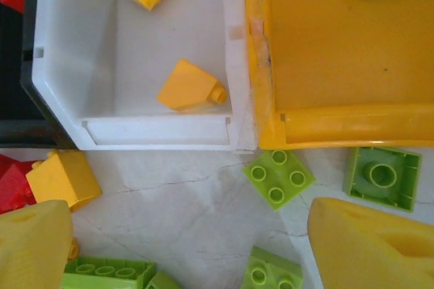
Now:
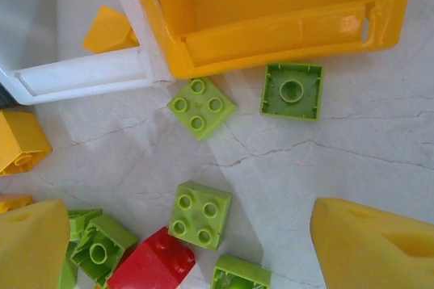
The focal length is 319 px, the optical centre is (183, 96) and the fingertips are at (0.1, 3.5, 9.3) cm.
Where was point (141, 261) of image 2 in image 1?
out of view
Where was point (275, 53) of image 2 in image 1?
[375, 141]
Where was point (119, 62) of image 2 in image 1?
[201, 126]
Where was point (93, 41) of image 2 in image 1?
[168, 96]
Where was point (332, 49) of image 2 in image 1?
out of view
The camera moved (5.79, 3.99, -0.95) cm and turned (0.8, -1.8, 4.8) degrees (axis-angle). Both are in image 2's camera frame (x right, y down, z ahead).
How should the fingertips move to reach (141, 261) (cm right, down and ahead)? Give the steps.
In image 1: out of view, so can't triangulate
Depth by eye: about 18.7 cm
Right of the camera = (x - centre x) * depth / focal length = (141 - 183) * 18.7 / 319 = -2.5 cm
Down from the camera = (y - centre y) * depth / focal length = (261 - 96) * 18.7 / 319 = 9.7 cm
From the fingertips = (right, down, depth) - fingertips = (-2.5, 9.7, 18.7) - (0.1, 3.5, 9.3) = (-2.6, 6.2, 9.4) cm
Would the fingertips close on that exact spot? no
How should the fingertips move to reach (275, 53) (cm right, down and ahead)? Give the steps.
In image 1: (375, 141)
Lens distortion: small
With the camera's turn undone = (375, 141) rotated by (-0.8, 1.8, -4.8) degrees = (393, 129)
Shift in x = 393 - 275 = 118 px
Pixels from centre = 393 - 183 = 210 px
Depth = (focal length * move right - pixels from centre * move ahead) / shift = (319 * 5.79 - 210 * (-0.95)) / 118 = (1847.01 - (-199.5)) / 118 = 2046.51 / 118 = 17.3 cm
Right of the camera = (x - centre x) * depth / focal length = (275 - 183) * 17.3 / 319 = 5.0 cm
Down from the camera = (y - centre y) * depth / focal length = (53 - 96) * 17.3 / 319 = -2.3 cm
From the fingertips = (right, down, depth) - fingertips = (5.0, -2.3, 17.3) - (0.1, 3.5, 9.3) = (4.9, -5.8, 8.0) cm
Would the fingertips close on that exact spot? no
